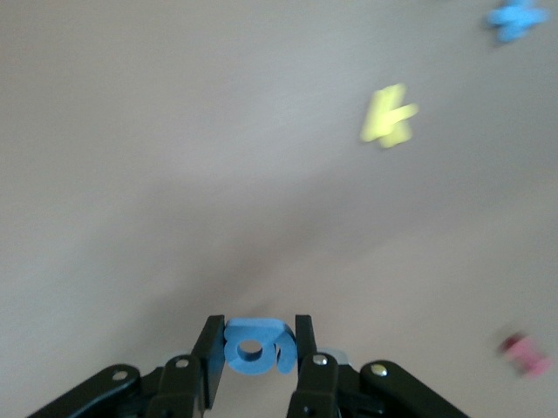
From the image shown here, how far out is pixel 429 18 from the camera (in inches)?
8.59

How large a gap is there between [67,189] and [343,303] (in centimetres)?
19.8

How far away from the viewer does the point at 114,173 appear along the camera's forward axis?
0.708 feet

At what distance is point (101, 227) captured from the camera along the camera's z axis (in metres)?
0.22

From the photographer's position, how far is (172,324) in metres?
0.23

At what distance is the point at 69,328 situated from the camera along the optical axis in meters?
0.23

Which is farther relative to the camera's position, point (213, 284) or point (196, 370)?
point (213, 284)

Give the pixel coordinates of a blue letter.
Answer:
[255, 346]

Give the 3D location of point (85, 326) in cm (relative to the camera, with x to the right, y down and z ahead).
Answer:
(-13.2, 7.8, 22.6)

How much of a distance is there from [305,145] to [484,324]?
7.25 inches

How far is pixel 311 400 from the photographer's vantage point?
0.291 ft

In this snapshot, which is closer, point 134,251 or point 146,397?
point 146,397

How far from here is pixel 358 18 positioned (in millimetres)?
215

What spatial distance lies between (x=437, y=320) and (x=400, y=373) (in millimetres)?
158

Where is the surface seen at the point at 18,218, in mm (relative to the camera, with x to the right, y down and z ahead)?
(-169, 5, 215)

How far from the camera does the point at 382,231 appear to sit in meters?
0.23

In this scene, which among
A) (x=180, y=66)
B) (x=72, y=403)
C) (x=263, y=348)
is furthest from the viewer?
(x=180, y=66)

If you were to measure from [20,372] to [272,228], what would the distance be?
19.6 centimetres
